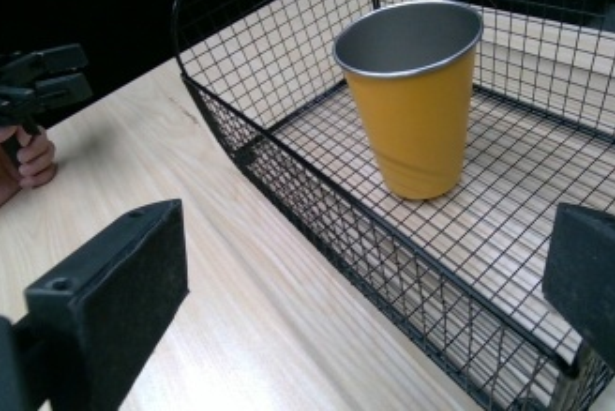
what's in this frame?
A yellow metal cup stands in a black wire basket on a light wood surface, with dark gripper jaws in the foreground and a hand holding a black device at the left.
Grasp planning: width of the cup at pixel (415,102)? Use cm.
7.3 cm
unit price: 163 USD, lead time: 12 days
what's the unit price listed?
The unit price is 163 USD.
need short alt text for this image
Yellow cup in a black wire basket, seen between two gripper jaws.
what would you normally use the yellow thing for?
It's normally used for holding drinks.
